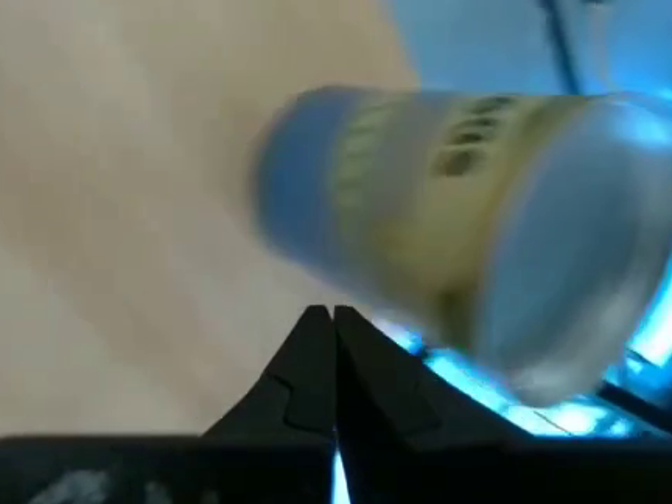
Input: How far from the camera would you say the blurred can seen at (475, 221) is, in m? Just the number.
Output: 0.107
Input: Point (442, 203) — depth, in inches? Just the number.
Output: 4.4
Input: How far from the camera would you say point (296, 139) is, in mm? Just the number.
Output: 156
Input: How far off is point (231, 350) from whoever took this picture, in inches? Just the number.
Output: 7.1
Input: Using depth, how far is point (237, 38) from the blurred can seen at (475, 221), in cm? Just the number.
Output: 9.2
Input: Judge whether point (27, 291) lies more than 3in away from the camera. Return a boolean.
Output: true
